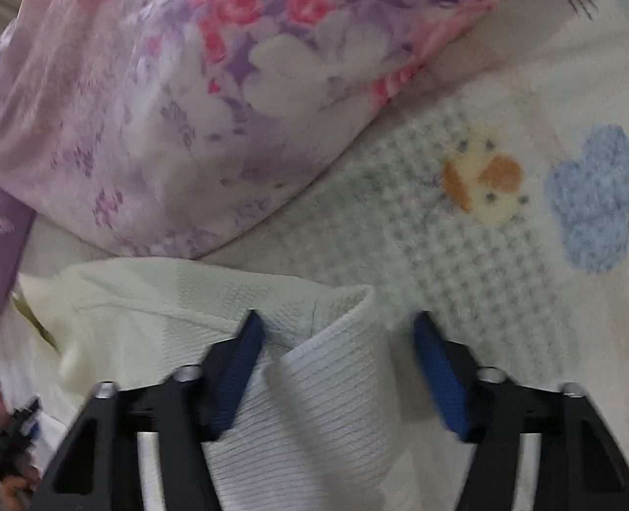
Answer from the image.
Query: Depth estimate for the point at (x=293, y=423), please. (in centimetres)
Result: 11.1 centimeters
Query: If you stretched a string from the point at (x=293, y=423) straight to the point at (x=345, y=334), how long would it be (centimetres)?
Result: 4.8 centimeters
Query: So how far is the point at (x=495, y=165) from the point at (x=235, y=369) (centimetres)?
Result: 11.8 centimeters
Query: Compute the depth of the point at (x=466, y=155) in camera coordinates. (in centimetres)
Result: 10.0 centimeters
